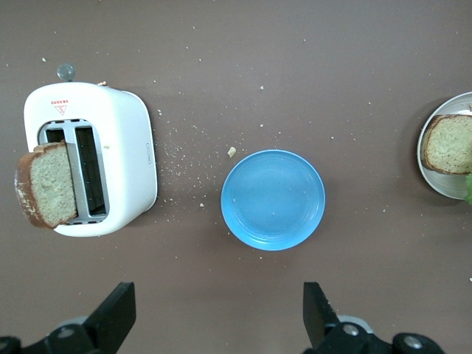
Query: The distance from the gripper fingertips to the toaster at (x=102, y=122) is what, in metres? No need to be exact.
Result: The toaster at (x=102, y=122) is 0.32m away.
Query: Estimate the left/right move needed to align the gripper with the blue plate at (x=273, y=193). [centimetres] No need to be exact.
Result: Estimate: 8cm right.
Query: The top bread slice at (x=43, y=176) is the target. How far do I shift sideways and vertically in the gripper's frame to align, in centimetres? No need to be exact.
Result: It's 23cm left and 5cm up in the gripper's frame.
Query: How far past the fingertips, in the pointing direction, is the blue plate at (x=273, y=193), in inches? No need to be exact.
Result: Around 16in forward.
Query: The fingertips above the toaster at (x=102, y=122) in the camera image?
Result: No.
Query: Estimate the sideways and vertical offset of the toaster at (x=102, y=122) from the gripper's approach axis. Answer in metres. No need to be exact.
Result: Aligning the claw with the toaster at (x=102, y=122) in the gripper's own frame takes 0.18m left and 0.12m up.
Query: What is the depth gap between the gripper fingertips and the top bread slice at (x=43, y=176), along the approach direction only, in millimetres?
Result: Approximately 191mm.
